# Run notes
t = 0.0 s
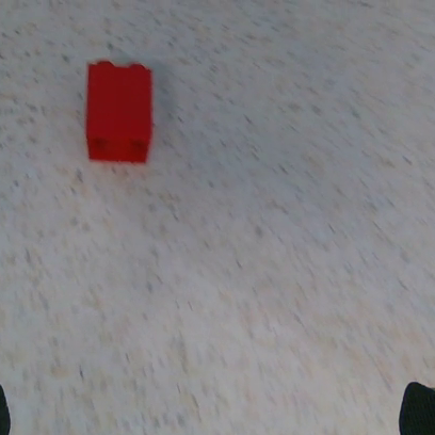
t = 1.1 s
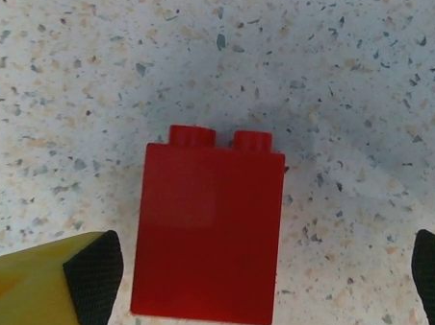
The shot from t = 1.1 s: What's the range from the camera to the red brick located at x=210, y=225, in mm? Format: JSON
{"result_mm": 91}
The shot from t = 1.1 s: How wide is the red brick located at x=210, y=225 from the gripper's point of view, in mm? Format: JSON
{"result_mm": 34}
